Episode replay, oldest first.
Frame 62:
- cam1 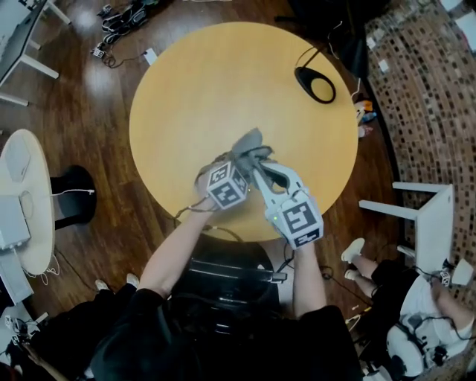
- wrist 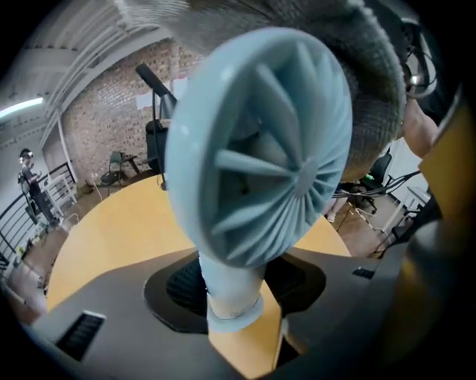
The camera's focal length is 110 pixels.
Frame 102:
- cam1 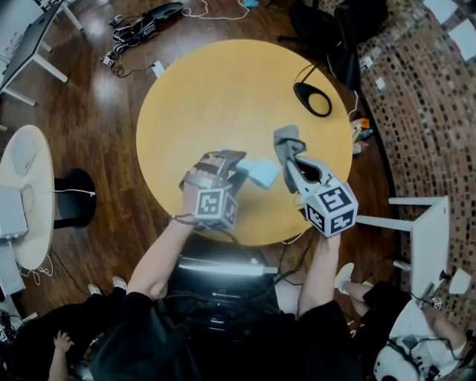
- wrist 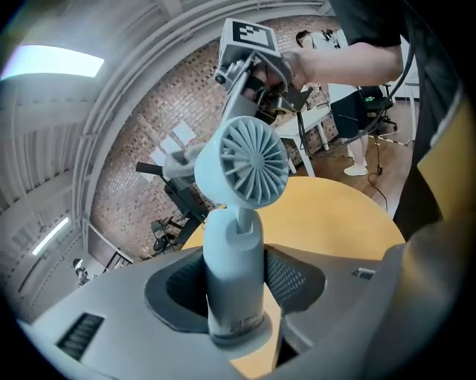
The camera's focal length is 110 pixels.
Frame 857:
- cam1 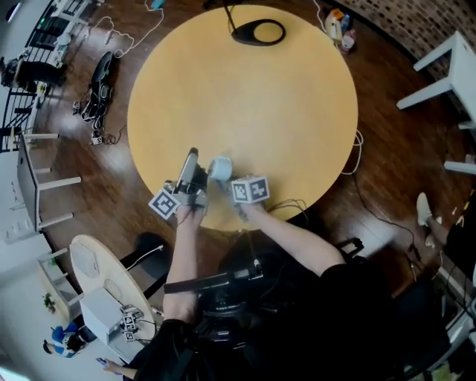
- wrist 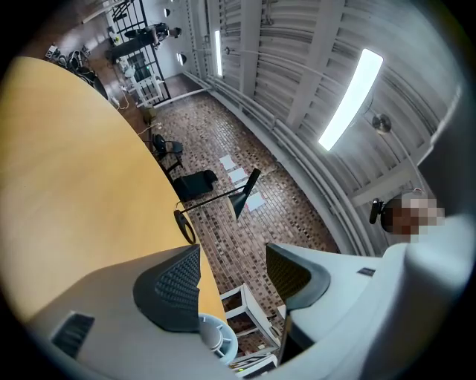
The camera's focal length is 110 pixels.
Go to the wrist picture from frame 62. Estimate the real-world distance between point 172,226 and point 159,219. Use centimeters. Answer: About 5.8 centimeters
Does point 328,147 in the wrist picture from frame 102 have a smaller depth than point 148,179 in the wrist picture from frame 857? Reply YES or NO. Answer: NO
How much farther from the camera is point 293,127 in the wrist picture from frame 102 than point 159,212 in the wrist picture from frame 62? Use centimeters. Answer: 81.5 centimeters
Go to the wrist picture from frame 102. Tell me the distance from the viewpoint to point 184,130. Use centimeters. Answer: About 136.6 centimeters
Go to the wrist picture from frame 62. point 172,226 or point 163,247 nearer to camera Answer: Point 163,247
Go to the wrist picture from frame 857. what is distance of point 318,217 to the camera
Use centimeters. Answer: About 163.7 centimeters
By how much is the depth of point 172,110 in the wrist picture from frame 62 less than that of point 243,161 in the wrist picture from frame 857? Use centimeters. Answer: 174.8 centimeters
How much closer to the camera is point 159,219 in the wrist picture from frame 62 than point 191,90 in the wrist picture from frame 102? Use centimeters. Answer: 83.9 centimeters
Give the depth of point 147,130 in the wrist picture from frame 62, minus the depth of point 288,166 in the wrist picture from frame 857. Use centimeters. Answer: -81.4 centimeters
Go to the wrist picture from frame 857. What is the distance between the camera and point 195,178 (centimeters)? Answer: About 176.0 centimeters
